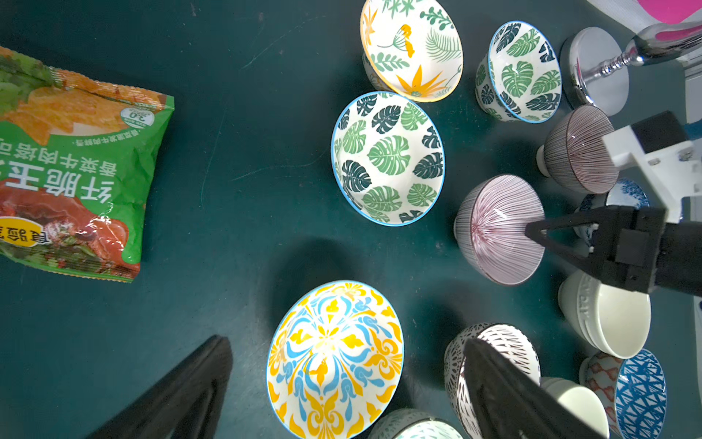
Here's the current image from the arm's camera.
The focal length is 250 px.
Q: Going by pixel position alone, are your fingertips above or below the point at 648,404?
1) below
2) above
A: 2) above
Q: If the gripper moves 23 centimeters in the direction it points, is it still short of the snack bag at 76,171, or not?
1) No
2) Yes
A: 1) No
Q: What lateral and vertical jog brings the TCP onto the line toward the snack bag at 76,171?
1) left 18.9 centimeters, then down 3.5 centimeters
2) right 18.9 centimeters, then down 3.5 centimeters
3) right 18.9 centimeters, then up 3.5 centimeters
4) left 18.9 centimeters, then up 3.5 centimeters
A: 4) left 18.9 centimeters, then up 3.5 centimeters
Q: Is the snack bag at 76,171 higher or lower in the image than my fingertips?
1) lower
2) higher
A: 2) higher
